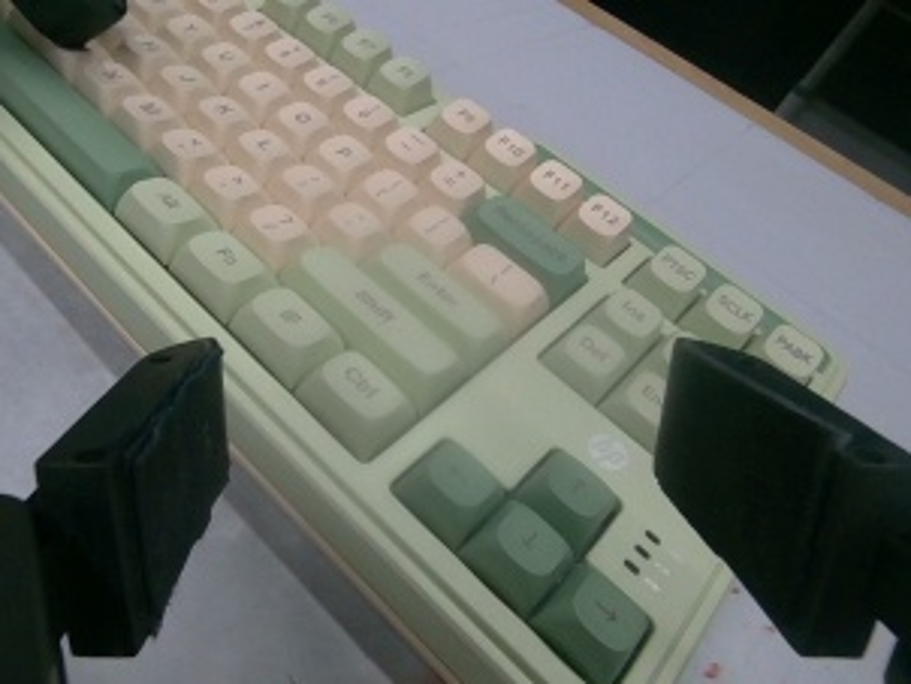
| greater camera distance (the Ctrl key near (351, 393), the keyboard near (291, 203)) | keyboard |
